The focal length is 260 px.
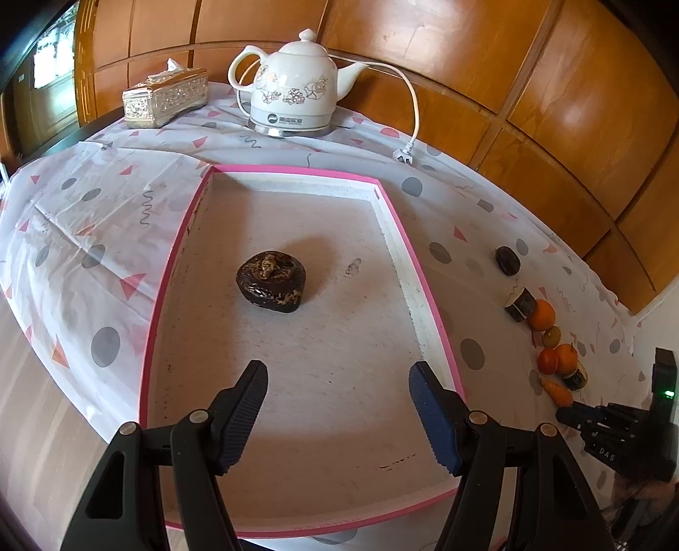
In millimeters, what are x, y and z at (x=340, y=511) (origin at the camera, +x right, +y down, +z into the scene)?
(2, 127, 114)

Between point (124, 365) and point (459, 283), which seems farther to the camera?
point (459, 283)

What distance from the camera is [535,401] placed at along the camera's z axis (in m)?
0.196

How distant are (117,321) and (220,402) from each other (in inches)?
5.55

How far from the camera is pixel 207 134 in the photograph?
0.317 m

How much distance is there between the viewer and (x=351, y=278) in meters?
0.216

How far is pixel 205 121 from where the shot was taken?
36.1cm

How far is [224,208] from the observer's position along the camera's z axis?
0.230 m

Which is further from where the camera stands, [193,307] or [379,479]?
[193,307]

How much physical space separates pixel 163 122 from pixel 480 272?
60.3cm

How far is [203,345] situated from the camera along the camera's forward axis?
153mm

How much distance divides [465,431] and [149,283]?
0.722 feet

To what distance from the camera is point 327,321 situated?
187 mm

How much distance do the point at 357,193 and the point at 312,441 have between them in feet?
0.821

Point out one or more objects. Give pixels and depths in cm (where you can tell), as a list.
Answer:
- carrot (557,392)
- white kettle (293,98): 30.8 cm
- pink-rimmed tray (296,173): 25.5 cm
- gold tissue box (165,102): 31.2 cm

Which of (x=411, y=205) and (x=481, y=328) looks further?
(x=411, y=205)

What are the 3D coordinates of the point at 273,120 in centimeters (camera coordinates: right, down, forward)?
(-10.2, -28.2, 34.2)

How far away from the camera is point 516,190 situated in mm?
421
